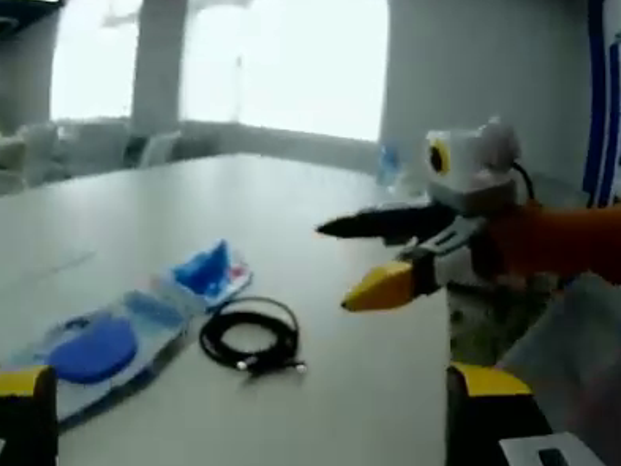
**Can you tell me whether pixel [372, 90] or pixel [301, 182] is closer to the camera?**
pixel [301, 182]

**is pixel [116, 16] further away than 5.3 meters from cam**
no

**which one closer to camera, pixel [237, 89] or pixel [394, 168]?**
pixel [394, 168]

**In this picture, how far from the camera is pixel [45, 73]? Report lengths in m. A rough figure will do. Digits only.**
3.1

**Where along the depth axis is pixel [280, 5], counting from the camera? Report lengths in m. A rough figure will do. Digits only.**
2.2

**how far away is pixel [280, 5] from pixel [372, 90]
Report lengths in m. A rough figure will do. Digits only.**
1.0

